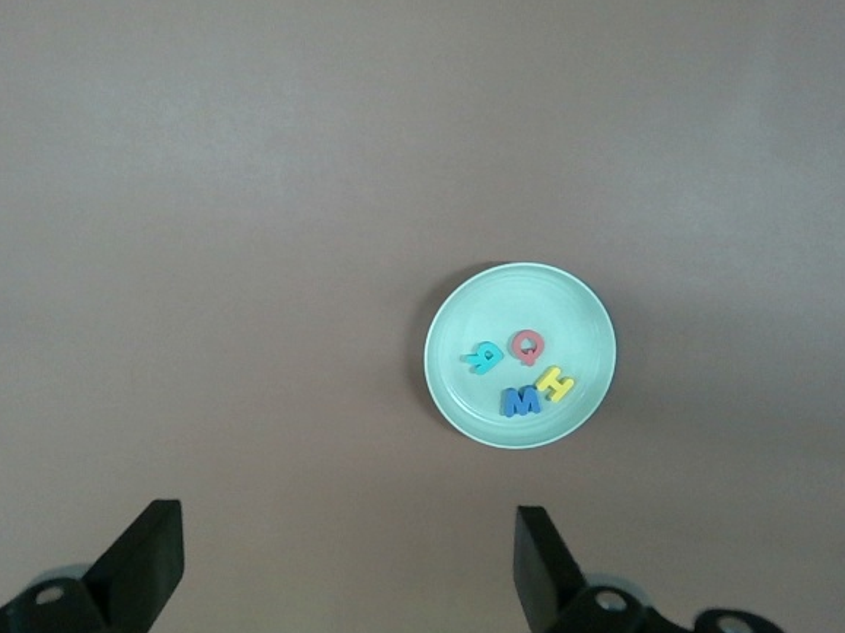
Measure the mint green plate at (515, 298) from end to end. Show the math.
True size ~ 19.7 cm
Endpoints: (425, 355), (615, 355)
Size in the image = 615 - 425 = 190 px
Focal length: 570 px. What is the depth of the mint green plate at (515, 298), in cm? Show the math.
Depth = focal length * true size / size in the image = 570 * 19.7 / 190 = 59.1 cm
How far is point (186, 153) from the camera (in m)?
0.572
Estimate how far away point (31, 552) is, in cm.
65.9
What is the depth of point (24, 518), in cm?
65.1
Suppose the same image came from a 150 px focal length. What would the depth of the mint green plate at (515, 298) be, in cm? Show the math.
Depth = focal length * true size / size in the image = 150 * 19.7 / 190 = 15.6 cm
